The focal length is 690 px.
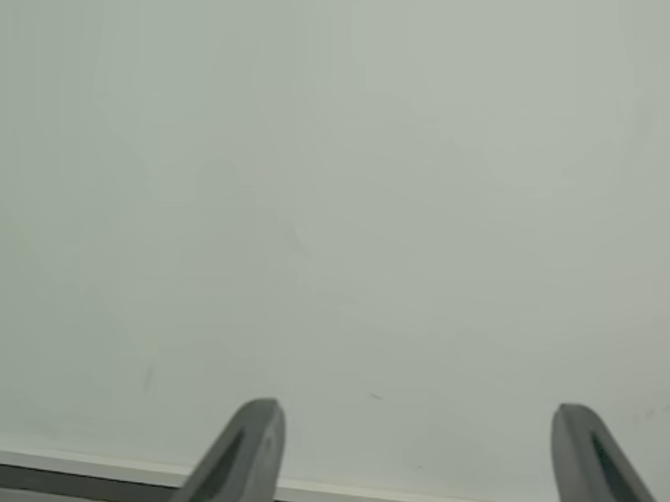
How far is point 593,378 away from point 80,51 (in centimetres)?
58.3

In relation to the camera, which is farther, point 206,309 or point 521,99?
point 206,309

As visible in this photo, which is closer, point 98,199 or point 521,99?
point 521,99

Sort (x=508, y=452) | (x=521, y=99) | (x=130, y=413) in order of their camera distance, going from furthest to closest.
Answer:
(x=130, y=413) → (x=508, y=452) → (x=521, y=99)

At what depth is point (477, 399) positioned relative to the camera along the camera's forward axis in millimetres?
687

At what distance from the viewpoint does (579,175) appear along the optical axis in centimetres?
59.1

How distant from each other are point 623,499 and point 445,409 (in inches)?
25.09

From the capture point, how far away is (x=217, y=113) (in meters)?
0.691

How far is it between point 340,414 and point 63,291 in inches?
13.48

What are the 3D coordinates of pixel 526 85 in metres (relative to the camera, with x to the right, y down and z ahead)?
(0.160, -0.137, 0.588)

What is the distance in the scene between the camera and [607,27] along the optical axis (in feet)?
1.818

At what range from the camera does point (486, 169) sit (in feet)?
2.032

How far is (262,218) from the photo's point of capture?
709 millimetres

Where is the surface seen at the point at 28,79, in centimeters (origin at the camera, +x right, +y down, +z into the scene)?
(-29.7, -16.3, 75.0)

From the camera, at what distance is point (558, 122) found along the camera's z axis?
58.6cm

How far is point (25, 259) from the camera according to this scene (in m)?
0.822

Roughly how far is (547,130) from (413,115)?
118mm

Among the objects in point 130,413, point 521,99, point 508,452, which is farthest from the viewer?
point 130,413

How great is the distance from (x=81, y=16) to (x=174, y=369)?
365mm

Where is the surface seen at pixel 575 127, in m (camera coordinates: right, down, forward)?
(0.202, -0.104, 0.583)

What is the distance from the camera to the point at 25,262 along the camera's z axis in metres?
0.824

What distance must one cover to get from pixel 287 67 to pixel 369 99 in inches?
3.13

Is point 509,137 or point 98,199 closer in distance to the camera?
point 509,137
